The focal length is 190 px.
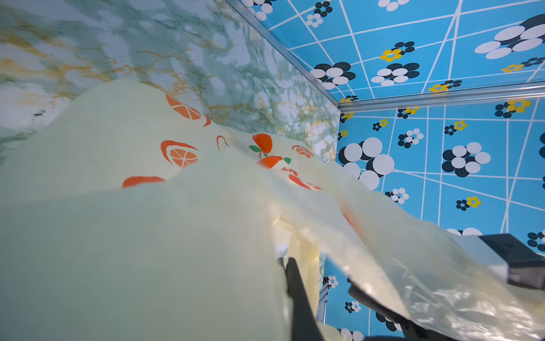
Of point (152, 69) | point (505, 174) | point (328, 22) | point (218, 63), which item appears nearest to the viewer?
point (152, 69)

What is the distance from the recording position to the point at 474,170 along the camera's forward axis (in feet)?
1.982

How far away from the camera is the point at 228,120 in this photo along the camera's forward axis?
36.8 centimetres

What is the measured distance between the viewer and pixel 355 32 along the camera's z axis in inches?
17.66

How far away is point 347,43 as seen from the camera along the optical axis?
488mm

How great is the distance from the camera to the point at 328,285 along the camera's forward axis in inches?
32.62

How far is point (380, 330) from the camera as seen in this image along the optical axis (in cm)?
70.7

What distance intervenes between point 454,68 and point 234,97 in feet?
1.963

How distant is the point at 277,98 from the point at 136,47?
29.3 centimetres

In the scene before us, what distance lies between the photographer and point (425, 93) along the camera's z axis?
0.670 m

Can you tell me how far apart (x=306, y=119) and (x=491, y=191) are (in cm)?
59.3

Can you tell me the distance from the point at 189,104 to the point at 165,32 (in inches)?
3.77

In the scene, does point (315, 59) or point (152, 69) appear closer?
point (152, 69)

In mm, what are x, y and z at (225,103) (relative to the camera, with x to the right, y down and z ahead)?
(-111, -98, 361)

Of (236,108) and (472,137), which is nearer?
(236,108)

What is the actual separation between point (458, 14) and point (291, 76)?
1.170ft

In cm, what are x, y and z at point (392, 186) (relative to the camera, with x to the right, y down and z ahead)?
(41.2, 10.0, 73.1)

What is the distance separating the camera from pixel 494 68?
502 mm

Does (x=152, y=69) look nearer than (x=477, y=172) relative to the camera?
Yes

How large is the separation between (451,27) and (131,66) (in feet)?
1.929

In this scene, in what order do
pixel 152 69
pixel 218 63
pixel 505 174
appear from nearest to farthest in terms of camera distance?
pixel 152 69
pixel 218 63
pixel 505 174

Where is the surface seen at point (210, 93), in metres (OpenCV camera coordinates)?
(-0.131, -0.107, 0.335)

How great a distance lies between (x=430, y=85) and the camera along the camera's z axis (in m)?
0.622
